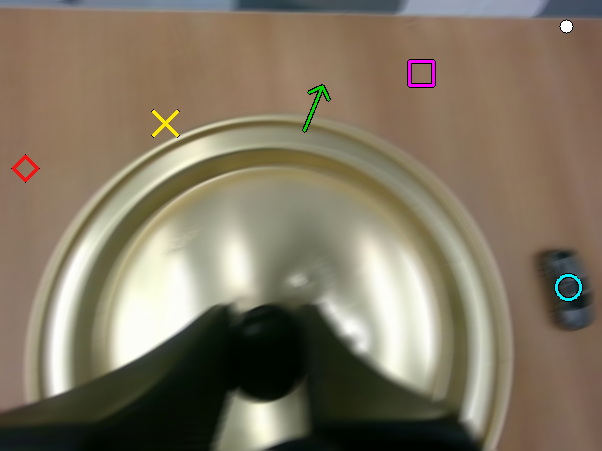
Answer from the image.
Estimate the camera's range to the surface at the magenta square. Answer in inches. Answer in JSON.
{"answer_in": 13.4}
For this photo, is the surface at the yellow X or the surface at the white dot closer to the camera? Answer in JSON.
{"answer": "surface at the yellow X"}
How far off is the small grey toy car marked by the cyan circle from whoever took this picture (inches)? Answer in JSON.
{"answer_in": 11.7}
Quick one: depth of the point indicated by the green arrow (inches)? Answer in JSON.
{"answer_in": 12.6}
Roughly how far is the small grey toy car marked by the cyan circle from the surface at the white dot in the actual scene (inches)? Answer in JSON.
{"answer_in": 11.2}
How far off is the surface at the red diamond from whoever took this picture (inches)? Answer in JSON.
{"answer_in": 10.3}
